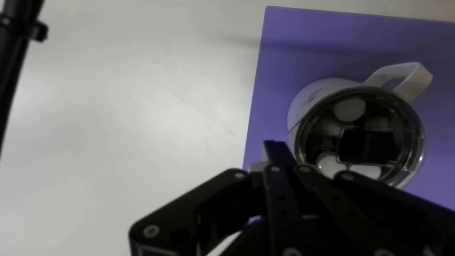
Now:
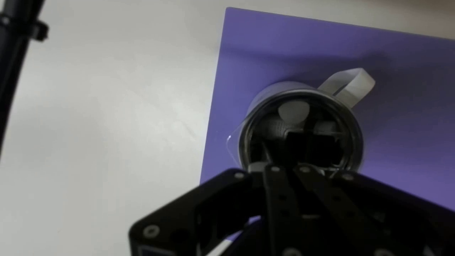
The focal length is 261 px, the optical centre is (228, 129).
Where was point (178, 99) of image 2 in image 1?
[219, 99]
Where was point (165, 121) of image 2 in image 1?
[205, 121]
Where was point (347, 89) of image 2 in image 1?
[403, 84]
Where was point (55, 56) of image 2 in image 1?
[99, 61]
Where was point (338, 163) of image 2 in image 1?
[395, 159]
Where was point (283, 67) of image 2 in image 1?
[326, 63]
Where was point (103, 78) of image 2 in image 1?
[144, 80]
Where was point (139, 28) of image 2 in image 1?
[179, 30]
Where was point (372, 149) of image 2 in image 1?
hidden
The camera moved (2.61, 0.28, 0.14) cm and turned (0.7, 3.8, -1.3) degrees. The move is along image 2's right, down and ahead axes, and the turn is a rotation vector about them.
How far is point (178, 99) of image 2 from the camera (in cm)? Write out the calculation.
Same point in image 1: (219, 99)
Lens distortion: small
Corrected for the turn = (219, 99) rotated by (-0.7, -3.8, 1.3) degrees = (202, 102)
Shift in x = 202 - 178 = 24 px
Pixels from centre = 202 - 228 = -26 px
Depth = (focal length * move right - pixels from centre * move ahead) / shift = (261 * 2.61 - (-26) * 0.14) / 24 = (681.21 - (-3.64)) / 24 = 684.85 / 24 = 28.5 cm
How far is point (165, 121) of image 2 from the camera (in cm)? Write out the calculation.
Same point in image 1: (205, 121)
Lens distortion: small
Corrected for the turn = (205, 121) rotated by (-0.7, -3.8, 1.3) degrees = (188, 123)
Shift in x = 188 - 165 = 23 px
Pixels from centre = 188 - 228 = -40 px
Depth = (focal length * move right - pixels from centre * move ahead) / shift = (261 * 2.61 - (-40) * 0.14) / 23 = (681.21 - (-5.6)) / 23 = 686.81 / 23 = 29.9 cm
